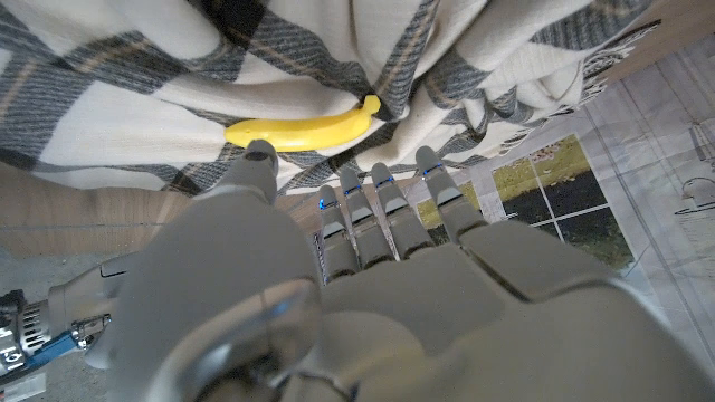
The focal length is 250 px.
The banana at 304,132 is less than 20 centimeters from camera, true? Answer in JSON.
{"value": false}
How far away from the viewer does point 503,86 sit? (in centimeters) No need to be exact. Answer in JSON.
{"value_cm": 24}
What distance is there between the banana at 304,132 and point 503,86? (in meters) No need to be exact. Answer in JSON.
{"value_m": 0.21}
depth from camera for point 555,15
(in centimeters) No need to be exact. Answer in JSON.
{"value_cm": 15}
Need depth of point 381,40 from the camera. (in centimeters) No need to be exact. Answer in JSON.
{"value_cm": 18}
